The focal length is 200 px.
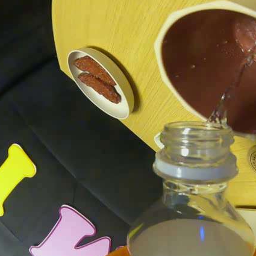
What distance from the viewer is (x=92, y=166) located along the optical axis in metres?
0.66

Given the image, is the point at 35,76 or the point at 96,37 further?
the point at 35,76

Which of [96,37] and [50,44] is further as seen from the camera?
[50,44]

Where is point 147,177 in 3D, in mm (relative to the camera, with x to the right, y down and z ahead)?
(61, 188, 640)

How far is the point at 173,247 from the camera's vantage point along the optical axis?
6.9 centimetres

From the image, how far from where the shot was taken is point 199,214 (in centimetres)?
7.5

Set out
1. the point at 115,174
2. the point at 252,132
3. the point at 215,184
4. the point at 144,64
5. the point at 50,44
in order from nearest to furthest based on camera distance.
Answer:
the point at 215,184 → the point at 252,132 → the point at 144,64 → the point at 115,174 → the point at 50,44

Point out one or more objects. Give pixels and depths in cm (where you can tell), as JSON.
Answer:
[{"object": "clear plastic bottle", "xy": [192, 227]}, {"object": "small white dish", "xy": [100, 82], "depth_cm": 43.3}, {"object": "white cup", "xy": [240, 64]}]

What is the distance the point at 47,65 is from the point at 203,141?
989mm

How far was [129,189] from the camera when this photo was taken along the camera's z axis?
0.62 metres

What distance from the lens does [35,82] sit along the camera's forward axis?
2.739ft

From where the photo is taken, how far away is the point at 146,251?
0.247ft

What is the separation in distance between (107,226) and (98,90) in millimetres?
473

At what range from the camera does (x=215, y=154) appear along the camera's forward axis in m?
0.08

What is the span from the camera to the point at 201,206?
76 millimetres

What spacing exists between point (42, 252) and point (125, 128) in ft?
2.03

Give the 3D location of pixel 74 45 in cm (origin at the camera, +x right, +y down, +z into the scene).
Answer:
(-14.5, -23.0, 43.2)

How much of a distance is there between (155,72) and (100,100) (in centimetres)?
22.3
